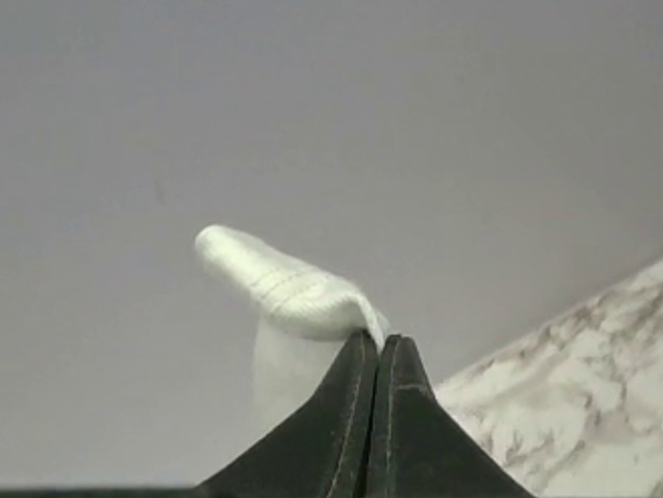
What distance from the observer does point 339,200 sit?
0.587 m

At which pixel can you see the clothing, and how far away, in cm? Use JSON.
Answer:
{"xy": [285, 289], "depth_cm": 16.5}

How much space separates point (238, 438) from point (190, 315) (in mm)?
150

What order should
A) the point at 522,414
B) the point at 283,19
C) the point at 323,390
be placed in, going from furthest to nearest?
1. the point at 522,414
2. the point at 283,19
3. the point at 323,390

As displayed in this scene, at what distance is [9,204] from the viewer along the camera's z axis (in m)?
0.477

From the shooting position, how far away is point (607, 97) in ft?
2.161

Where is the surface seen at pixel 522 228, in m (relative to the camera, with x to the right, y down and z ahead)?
(0.173, -0.018, 0.701)

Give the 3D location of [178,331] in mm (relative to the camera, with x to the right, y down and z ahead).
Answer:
(-110, 60, 586)

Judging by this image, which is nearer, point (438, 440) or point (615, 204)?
point (438, 440)

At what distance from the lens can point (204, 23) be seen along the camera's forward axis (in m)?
0.468

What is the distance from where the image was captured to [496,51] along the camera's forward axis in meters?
0.577

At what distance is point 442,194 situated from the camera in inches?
24.91

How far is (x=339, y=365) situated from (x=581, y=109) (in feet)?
1.911

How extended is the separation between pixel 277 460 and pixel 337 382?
0.099 ft

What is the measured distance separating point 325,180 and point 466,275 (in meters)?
0.193

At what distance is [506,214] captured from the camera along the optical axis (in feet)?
2.233

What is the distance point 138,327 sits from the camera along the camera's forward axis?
56.8 centimetres

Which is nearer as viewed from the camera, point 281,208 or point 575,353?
point 281,208
